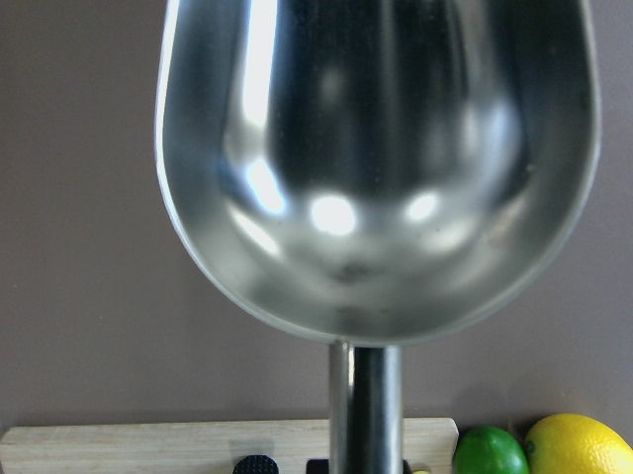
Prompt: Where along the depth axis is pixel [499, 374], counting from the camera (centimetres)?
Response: Approximately 34.4 centimetres

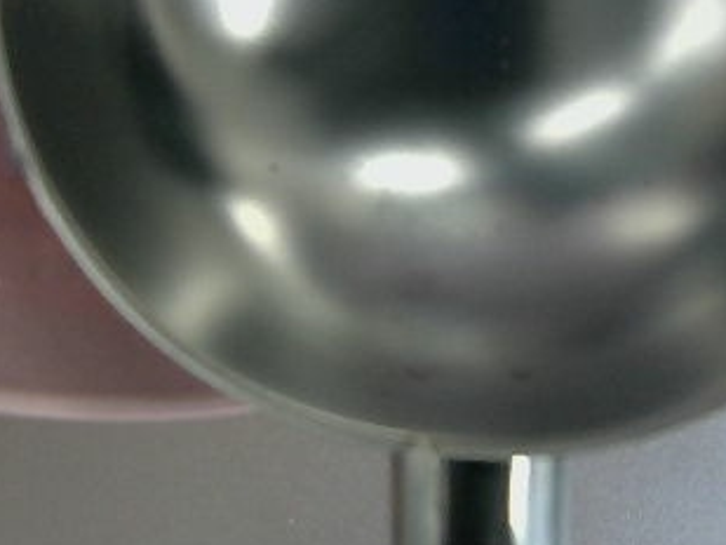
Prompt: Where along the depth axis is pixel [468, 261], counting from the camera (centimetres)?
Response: Approximately 11.7 centimetres

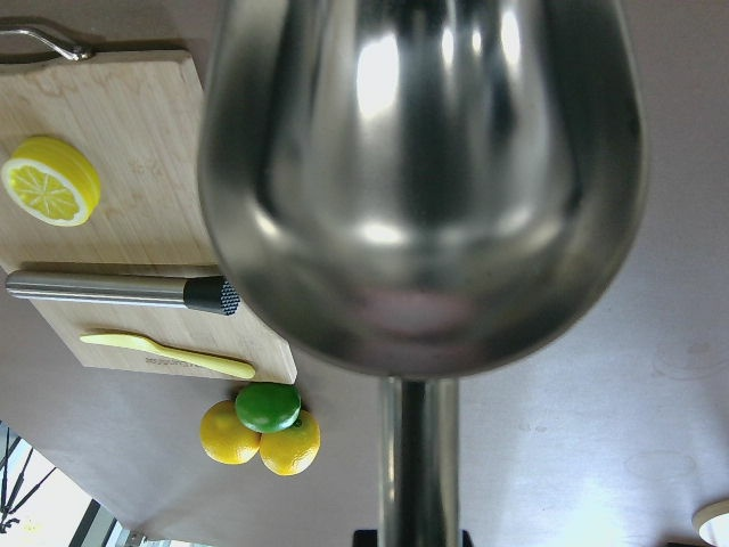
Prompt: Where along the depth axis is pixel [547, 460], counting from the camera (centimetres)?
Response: Approximately 58.7 centimetres

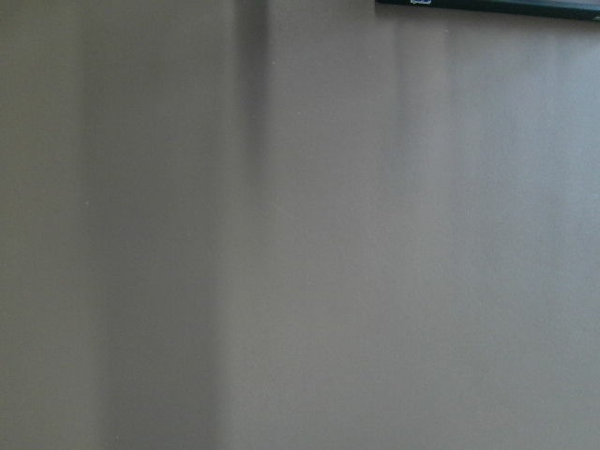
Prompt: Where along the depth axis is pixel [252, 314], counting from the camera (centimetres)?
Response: Approximately 33.3 centimetres

